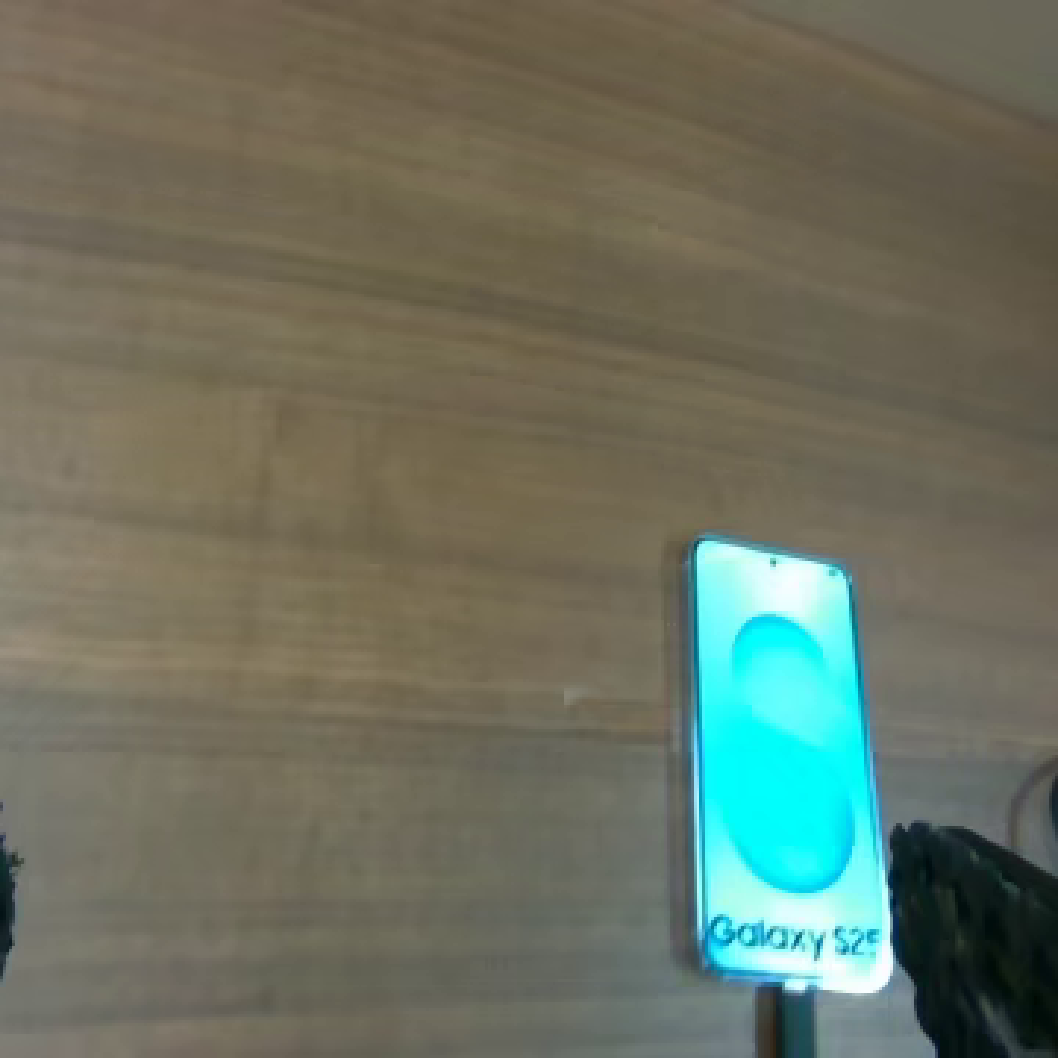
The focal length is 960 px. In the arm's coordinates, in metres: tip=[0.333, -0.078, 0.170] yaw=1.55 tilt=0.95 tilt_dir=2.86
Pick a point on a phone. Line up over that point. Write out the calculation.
Phone: at (786, 833)
Going straight down, the gripper lands at: (232, 940)
Gap right in the picture ≈ 0.176 m
Gap up in the picture ≈ 0.036 m
Picture right, in the arm's axes = (cos(yaw), sin(yaw)) = (cos(1.55), sin(1.55)) = (0.021, 1.000)
Picture up, in the arm's axes = (-sin(yaw), cos(yaw)) = (-1.000, 0.021)
Move = gap right × picture right + gap up × picture up = 0.176 × (0.021, 1.000) + 0.036 × (-1.000, 0.021) = (-0.032, 0.177) m
Goal = tip + move = (0.333, -0.078) + (-0.032, 0.177) = (0.301, 0.099) m
Distance to move = √((-0.032)² + 0.177²) = 0.180 m
Lined up already (within 0.02 m)? 0.180 ≥ 0.02, so no
